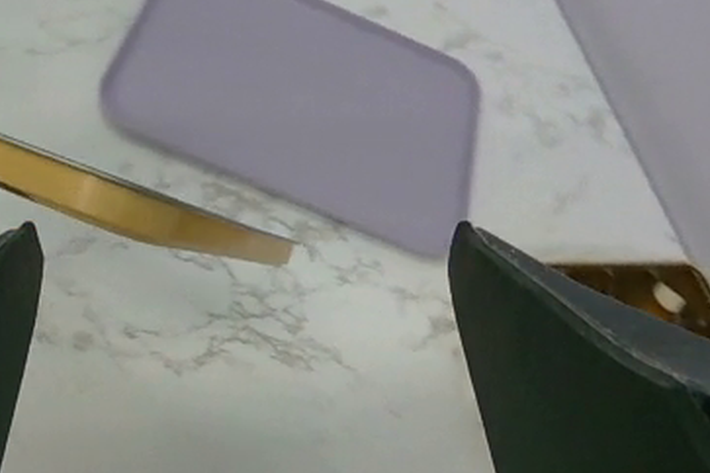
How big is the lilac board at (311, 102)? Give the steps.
Actual span: about 30.7 cm
Edges: (134, 28), (469, 168)
Span in pixels = sqrt((469 - 134)^2 + (168 - 28)^2) = 363 px
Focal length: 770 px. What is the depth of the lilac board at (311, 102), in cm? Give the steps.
Distance = focal length * actual span / span in pixels = 770 * 30.7 / 363 = 65.1 cm
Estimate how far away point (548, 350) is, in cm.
10.3
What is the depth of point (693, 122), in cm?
70.1
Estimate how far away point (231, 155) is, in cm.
58.6
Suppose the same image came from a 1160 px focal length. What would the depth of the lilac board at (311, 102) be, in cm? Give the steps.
Distance = focal length * actual span / span in pixels = 1160 * 30.7 / 363 = 98.1 cm
